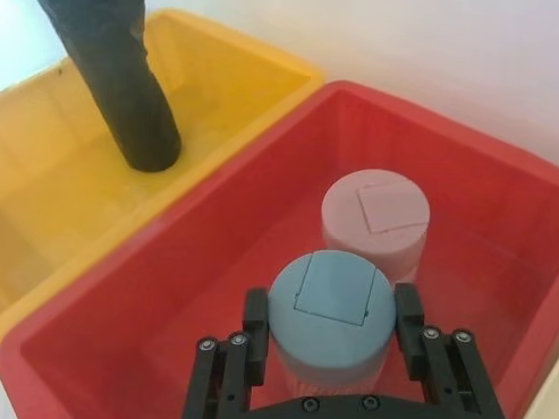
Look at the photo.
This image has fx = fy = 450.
Any idea how wide the blue-grey capped container at (330,322) is? I need it in mm. -> 45 mm
For this image, determine the depth of the blue-grey capped container at (330,322). I need it in mm. -> 159 mm
How far does the camera sit from the pale pink capped container at (375,223)? I need it in mm. -> 200 mm
